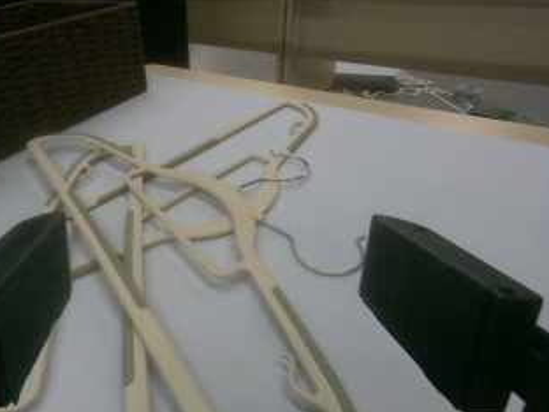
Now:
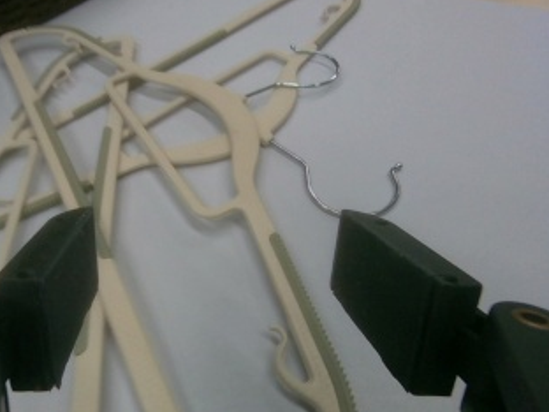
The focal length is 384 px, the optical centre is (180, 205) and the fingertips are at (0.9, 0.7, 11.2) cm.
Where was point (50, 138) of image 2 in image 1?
[84, 217]
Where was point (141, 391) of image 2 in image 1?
[183, 411]
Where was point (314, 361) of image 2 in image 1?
[318, 378]
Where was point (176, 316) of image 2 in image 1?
[205, 351]
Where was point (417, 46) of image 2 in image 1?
[365, 152]
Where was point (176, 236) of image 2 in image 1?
[197, 292]
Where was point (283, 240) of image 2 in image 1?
[283, 291]
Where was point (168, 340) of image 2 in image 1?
[200, 370]
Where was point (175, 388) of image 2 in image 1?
[210, 407]
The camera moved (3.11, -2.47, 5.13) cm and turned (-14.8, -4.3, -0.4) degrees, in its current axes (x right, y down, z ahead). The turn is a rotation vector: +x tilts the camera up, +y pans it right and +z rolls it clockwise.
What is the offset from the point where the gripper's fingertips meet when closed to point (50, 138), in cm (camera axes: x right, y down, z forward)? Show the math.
Match in image 1: (84, 217)
Lens distortion: small
Without the rotation = (84, 217) rotated by (14.8, 4.3, 0.4) degrees = (112, 116)
Parallax in x = 112 - 50 = 62 px
Pixels from centre = 112 - 180 = -68 px
Depth = (focal length * move right - pixels from centre * move ahead) / parallax = (384 * 3.11 - (-68) * 5.13) / 62 = (1194.24 - (-348.84)) / 62 = 1543.08 / 62 = 24.9 cm
Right of the camera = (x - centre x) * depth / focal length = (50 - 180) * 24.9 / 384 = -8.4 cm
Down from the camera = (y - centre y) * depth / focal length = (138 - 205) * 24.9 / 384 = -4.3 cm
From the fingertips = (right, down, depth) - fingertips = (-8.4, -4.3, 24.9) - (0.9, 0.7, 11.2) = (-9.3, -5.0, 13.7) cm
Between the fingers? no
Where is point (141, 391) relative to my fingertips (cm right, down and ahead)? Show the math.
Match in image 1: (183, 411)
Lens distortion: small
Without the rotation = (183, 411) rotated by (14.8, 4.3, 0.4) degrees = (209, 297)
Parallax in y = 297 - 391 = -94 px
Pixels from centre = 297 - 205 = 92 px
Depth = (focal length * move down - pixels from centre * move ahead) / parallax = (384 * (-2.47) - 92 * 5.13) / (-94) = (-948.48 - 471.96) / (-94) = -1420.44 / (-94) = 15.1 cm
Right of the camera = (x - centre x) * depth / focal length = (141 - 180) * 15.1 / 384 = -1.5 cm
Down from the camera = (y - centre y) * depth / focal length = (391 - 205) * 15.1 / 384 = 7.3 cm
From the fingertips = (right, down, depth) - fingertips = (-1.5, 7.3, 15.1) - (0.9, 0.7, 11.2) = (-2.4, 6.6, 3.9) cm
Between the fingers? no
